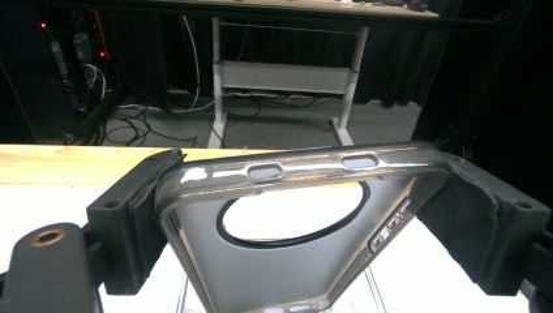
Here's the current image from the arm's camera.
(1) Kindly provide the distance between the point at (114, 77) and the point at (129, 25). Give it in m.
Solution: 0.427
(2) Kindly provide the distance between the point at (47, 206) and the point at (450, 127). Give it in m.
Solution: 1.334
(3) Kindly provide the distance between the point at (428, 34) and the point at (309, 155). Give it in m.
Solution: 2.191
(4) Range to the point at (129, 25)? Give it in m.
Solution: 1.509
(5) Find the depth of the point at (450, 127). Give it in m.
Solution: 1.186
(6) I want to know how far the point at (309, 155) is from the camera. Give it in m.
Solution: 0.073
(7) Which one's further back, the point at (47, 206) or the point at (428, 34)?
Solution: point at (428, 34)
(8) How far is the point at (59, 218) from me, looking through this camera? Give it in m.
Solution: 0.259
